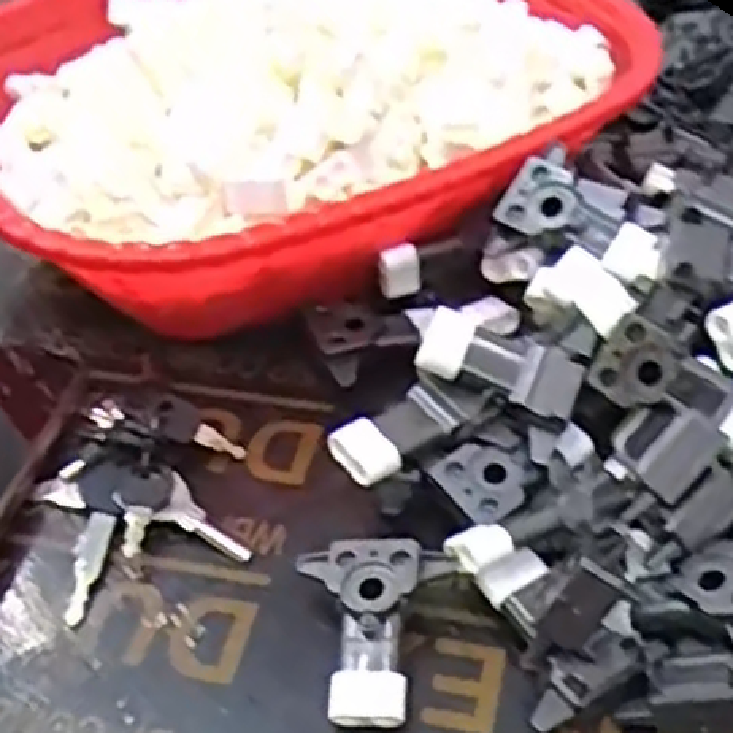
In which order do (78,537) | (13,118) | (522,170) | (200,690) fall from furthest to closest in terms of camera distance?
1. (13,118)
2. (522,170)
3. (78,537)
4. (200,690)

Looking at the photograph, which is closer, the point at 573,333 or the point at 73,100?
the point at 573,333

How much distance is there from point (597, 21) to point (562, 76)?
0.048 metres

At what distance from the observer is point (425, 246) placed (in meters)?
0.514

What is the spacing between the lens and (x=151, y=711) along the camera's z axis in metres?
0.387

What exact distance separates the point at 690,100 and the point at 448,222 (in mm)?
245

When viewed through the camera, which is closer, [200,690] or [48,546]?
[200,690]

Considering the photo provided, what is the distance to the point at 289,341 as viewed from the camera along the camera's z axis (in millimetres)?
520

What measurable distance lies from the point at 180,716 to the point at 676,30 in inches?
21.95

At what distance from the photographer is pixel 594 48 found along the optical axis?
59.6 cm

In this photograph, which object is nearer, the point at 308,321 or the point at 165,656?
the point at 165,656

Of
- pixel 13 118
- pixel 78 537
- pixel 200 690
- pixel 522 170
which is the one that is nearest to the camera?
pixel 200 690

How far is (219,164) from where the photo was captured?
489mm

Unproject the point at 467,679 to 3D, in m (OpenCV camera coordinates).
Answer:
(0.037, 0.114, 0.395)

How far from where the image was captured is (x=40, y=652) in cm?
40.7

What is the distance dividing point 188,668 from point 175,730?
0.082 feet

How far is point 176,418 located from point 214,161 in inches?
4.47

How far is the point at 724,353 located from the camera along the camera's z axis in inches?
17.30

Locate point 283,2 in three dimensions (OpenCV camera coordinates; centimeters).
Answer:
(-4.1, -17.8, 56.0)

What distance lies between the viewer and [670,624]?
38.8 centimetres

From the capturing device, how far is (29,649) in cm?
40.8

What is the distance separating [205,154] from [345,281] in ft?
0.295

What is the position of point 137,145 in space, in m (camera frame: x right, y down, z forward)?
(-0.107, -0.103, 0.528)
